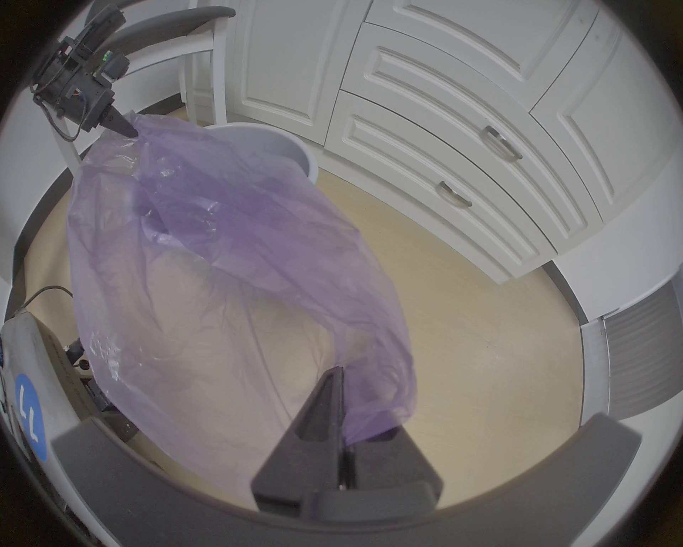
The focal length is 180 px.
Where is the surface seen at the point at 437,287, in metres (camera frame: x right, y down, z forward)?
(0.269, 0.038, 0.484)

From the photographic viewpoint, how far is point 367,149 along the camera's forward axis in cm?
44.8

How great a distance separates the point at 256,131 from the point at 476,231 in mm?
606

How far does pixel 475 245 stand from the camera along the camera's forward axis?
521mm

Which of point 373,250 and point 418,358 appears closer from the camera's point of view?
point 418,358

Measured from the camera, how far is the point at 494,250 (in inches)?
19.17

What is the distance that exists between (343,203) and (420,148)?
0.257 m

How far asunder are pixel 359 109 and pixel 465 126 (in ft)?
0.845

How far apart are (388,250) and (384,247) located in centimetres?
1.5

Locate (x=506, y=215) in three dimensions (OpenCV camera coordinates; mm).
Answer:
(457, -162, 392)

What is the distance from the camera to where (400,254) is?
0.497 meters

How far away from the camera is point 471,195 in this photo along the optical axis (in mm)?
409

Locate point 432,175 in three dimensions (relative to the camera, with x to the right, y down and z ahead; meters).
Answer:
(0.242, -0.262, 0.423)

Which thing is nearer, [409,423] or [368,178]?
[409,423]

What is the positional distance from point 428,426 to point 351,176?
27.80 inches

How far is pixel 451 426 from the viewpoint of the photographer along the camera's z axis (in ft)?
1.059

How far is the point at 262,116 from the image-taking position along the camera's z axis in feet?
1.527

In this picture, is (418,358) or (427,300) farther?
(427,300)

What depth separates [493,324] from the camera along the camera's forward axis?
0.497 m

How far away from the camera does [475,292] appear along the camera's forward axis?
20.84 inches

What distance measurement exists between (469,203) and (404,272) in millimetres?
264
